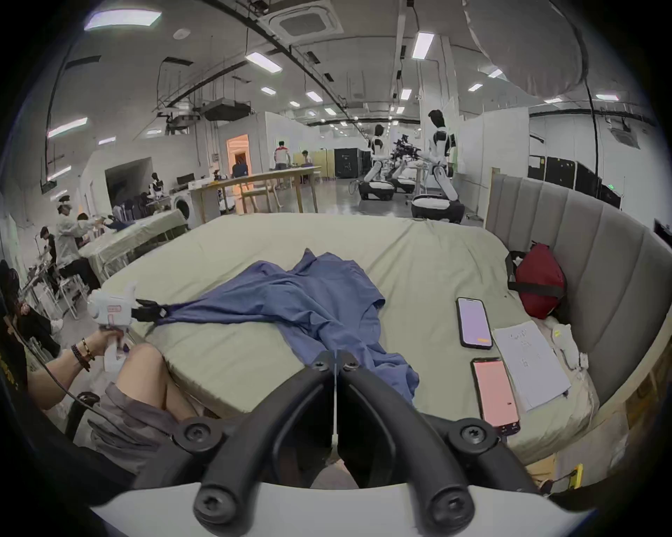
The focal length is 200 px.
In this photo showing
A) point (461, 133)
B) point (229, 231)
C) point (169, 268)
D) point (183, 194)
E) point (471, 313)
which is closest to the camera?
point (471, 313)

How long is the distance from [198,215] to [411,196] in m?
4.23

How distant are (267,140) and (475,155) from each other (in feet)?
21.46

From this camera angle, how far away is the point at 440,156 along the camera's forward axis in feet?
6.27

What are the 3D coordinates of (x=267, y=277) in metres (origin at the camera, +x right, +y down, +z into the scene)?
(-0.211, 0.027, 0.585)

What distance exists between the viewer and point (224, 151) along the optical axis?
6.29 metres

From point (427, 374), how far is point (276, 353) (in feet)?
0.95

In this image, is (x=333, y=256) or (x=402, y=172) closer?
(x=333, y=256)

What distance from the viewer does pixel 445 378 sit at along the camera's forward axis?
28.8 cm

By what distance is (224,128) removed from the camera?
577.0 cm

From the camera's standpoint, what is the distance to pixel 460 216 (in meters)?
2.17

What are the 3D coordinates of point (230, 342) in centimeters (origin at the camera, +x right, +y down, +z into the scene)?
(-22.8, 16.0, 37.3)

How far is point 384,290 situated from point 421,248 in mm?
333

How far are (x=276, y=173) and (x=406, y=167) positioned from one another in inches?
144.03

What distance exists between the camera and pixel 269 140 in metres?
5.99

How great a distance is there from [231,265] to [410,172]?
16.840 feet

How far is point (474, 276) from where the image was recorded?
21.42 inches

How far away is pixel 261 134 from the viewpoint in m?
5.82

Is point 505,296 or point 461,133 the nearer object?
point 505,296

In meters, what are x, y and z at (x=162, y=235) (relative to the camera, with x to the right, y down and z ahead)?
(-1.940, -0.370, 1.643)

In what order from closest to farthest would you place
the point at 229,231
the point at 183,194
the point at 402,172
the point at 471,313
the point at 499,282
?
the point at 471,313, the point at 499,282, the point at 229,231, the point at 183,194, the point at 402,172

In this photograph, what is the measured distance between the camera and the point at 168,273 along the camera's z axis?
65.3 centimetres

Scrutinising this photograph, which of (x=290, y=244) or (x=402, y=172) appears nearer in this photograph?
(x=290, y=244)
